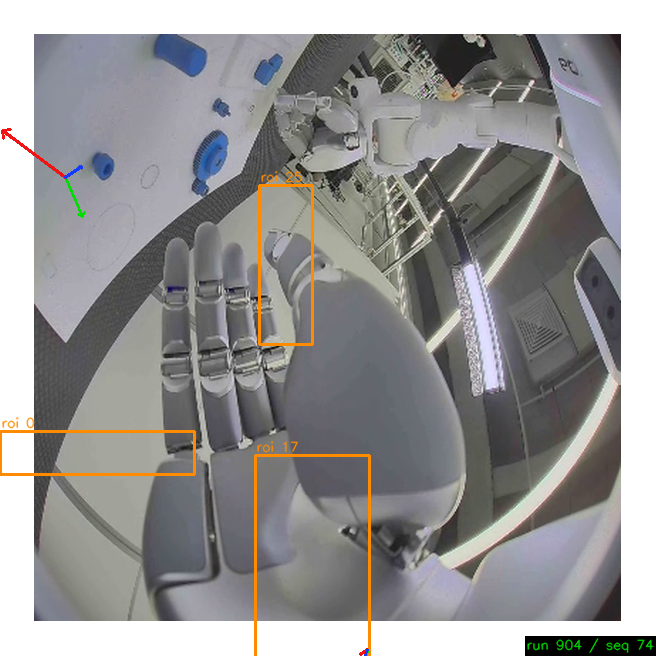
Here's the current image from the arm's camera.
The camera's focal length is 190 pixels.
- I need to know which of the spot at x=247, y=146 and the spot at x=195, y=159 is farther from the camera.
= spot at x=247, y=146
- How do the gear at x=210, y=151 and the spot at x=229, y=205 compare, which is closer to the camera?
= gear at x=210, y=151
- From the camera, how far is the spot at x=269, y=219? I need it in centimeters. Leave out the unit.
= 121.1
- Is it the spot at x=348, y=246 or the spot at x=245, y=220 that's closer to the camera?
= spot at x=245, y=220
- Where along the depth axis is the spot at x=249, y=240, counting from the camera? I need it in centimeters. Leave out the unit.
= 113.4
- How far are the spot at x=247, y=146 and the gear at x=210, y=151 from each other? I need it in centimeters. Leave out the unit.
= 15.4
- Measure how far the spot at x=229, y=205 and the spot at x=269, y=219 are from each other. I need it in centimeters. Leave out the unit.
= 85.3
